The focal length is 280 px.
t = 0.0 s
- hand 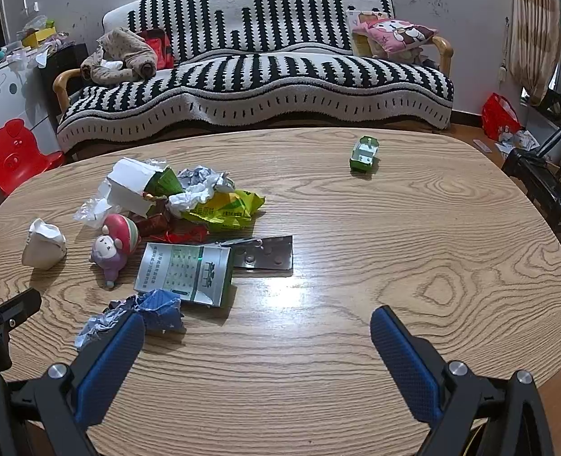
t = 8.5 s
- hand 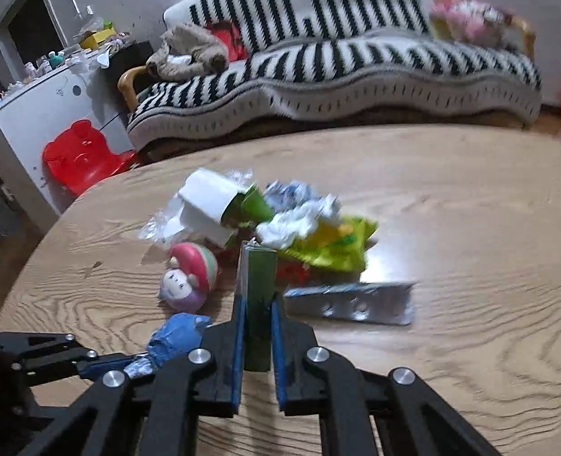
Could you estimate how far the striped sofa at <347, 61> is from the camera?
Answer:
0.741 meters
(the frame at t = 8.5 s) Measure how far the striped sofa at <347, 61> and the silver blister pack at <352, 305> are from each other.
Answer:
0.801 meters
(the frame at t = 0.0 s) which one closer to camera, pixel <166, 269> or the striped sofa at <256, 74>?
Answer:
Pixel <166, 269>
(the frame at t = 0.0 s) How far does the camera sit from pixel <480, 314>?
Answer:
0.226 meters
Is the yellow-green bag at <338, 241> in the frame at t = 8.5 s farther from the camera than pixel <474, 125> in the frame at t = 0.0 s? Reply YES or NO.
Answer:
NO
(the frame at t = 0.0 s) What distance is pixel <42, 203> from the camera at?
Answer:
0.402 meters
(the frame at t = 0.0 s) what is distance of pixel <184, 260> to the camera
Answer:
0.259 meters
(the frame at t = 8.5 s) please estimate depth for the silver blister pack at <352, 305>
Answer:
0.219 meters
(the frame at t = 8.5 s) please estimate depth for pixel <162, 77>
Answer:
0.998 meters
